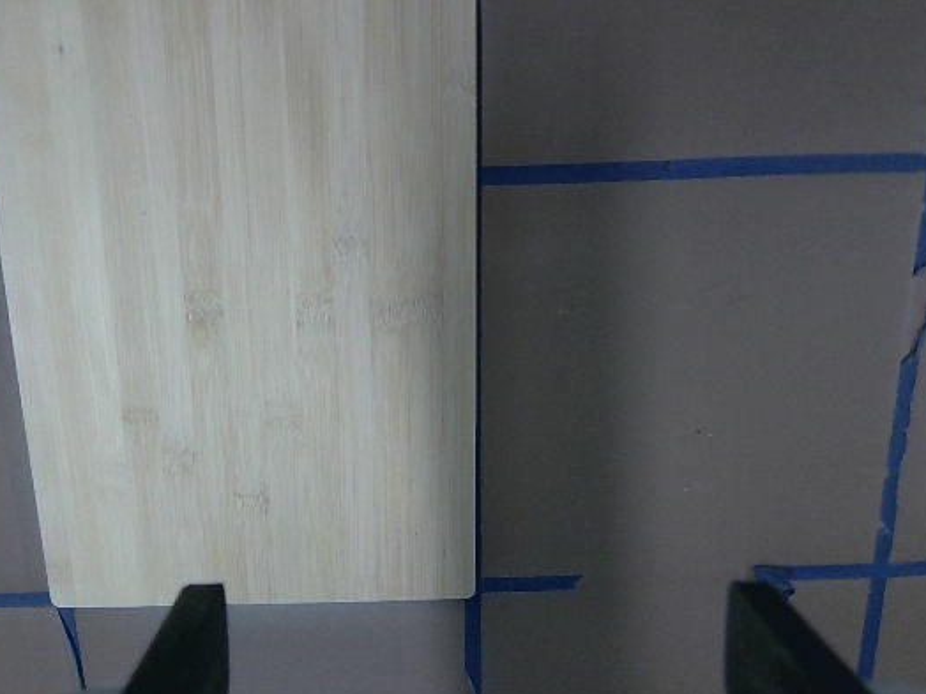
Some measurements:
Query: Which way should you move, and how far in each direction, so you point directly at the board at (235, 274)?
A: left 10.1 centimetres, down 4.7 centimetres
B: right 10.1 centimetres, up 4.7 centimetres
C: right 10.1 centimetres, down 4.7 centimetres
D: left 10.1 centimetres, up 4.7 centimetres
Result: D
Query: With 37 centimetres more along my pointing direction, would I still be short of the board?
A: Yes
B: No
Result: B
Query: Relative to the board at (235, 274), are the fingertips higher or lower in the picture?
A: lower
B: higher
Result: A
